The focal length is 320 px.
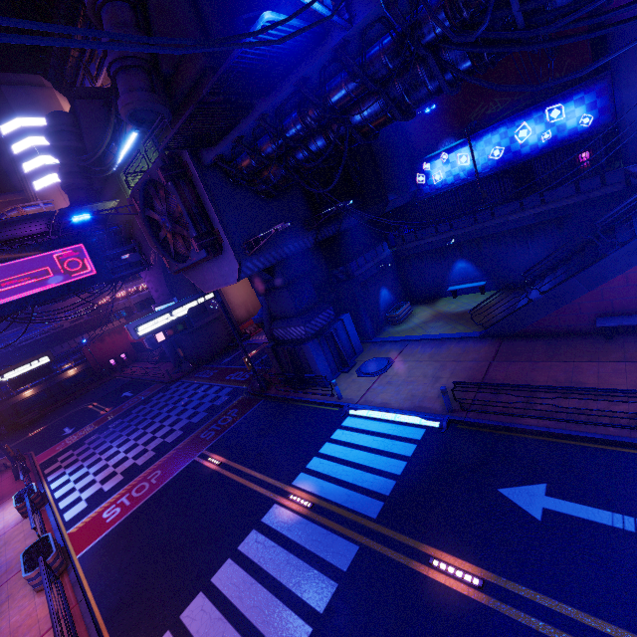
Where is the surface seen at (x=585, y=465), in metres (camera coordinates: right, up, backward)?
(7.11, -3.91, -8.48)

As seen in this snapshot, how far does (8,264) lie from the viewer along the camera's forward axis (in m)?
23.1

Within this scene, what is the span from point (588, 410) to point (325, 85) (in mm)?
12927

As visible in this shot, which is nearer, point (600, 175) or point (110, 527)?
point (110, 527)

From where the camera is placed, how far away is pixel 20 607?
1114 cm

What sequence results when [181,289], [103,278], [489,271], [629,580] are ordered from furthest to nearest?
[181,289], [103,278], [489,271], [629,580]

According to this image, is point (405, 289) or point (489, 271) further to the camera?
point (405, 289)

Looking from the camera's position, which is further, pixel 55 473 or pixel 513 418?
pixel 55 473

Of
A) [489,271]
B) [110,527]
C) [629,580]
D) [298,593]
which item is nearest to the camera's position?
[629,580]

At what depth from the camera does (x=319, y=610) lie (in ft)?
25.2

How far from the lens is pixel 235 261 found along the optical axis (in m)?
14.0

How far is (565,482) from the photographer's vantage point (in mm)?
8273

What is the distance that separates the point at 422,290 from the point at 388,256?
12.2 ft

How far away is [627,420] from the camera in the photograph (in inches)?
354

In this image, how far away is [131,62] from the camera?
16438 mm

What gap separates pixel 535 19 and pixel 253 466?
16.8 m

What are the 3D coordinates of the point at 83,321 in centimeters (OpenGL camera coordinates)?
(-3591, -53, -4859)

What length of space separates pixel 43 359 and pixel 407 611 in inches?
1126

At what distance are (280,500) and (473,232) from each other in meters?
18.6

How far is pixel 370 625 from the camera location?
7.02 m

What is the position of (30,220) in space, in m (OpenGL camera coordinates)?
(-19.58, 6.66, -21.64)

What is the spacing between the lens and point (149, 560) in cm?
1114

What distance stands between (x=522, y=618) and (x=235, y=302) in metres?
34.9
